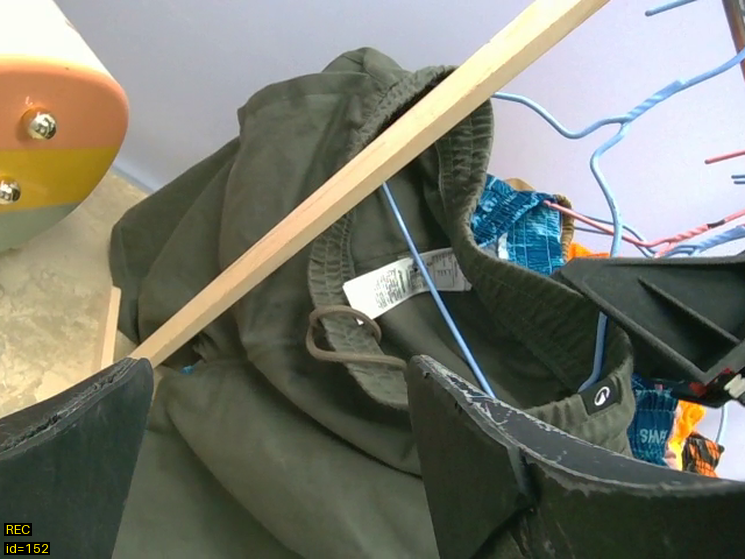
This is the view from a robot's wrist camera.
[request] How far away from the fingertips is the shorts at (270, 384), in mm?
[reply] 259 mm.
